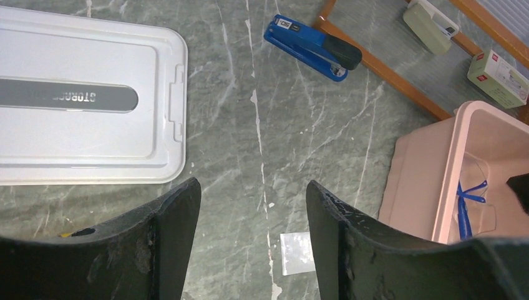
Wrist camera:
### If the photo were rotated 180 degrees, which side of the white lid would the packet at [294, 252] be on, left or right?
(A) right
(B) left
(B) left

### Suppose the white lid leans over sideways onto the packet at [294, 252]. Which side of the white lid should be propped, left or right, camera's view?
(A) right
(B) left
(A) right

